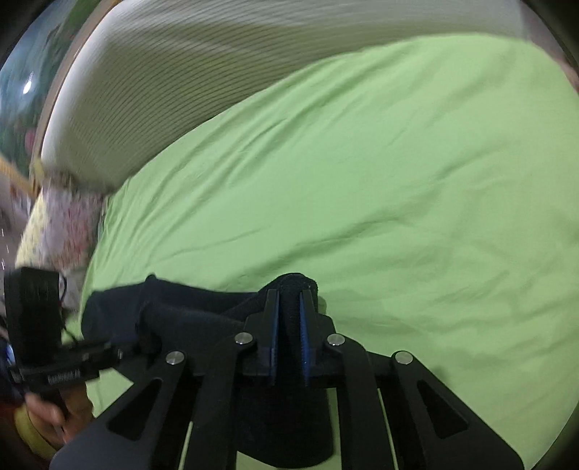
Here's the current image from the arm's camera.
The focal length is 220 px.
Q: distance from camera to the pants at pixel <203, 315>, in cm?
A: 15.3
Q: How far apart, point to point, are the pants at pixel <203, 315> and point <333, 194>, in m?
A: 0.140
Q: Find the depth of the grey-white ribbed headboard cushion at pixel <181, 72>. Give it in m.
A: 0.257
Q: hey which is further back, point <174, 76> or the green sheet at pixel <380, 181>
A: point <174, 76>
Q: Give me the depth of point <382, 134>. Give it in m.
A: 0.172
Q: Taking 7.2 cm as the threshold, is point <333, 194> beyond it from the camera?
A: yes
